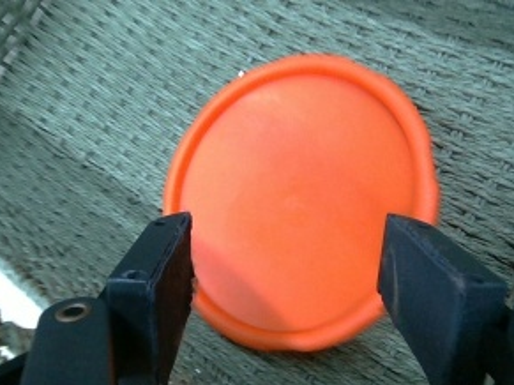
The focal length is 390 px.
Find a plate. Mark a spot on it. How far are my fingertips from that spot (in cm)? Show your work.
Where the fingertips would meet: pixel (278, 234), depth: about 11.2 cm
Plate: pixel (302, 189), depth: about 19.8 cm
Ahead = object depth - fingertip depth = 19.8 - 11.2 = 8.6 cm
Right of the fingertips: about 1.9 cm
Down from the fingertips: about -1.8 cm
Distance = sqrt(ahead^2 + right^2 + down^2) = sqrt(8.6^2 + 1.9^2 + (-1.8)^2) = 9.0 cm
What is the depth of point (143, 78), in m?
0.266
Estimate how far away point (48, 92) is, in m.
0.289
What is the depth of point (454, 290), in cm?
7.0
